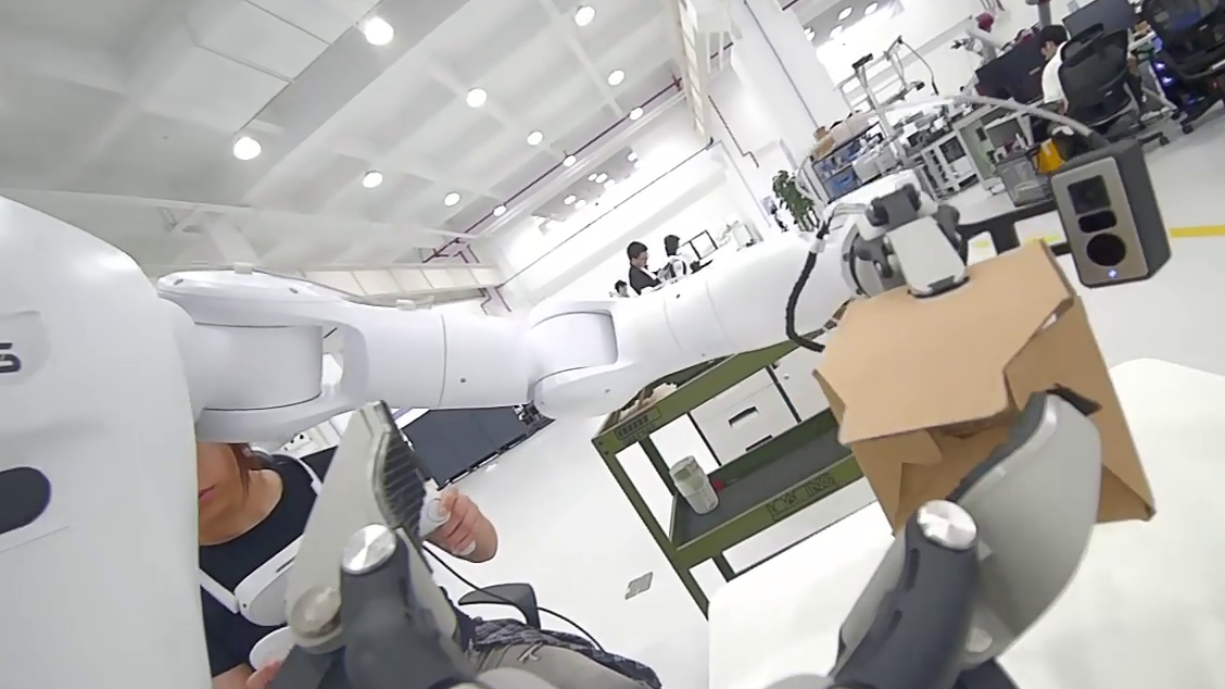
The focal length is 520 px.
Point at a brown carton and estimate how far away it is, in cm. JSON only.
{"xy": [977, 384], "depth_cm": 14.0}
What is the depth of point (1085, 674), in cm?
32.3
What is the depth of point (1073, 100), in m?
3.312
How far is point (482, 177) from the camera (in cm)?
621.1
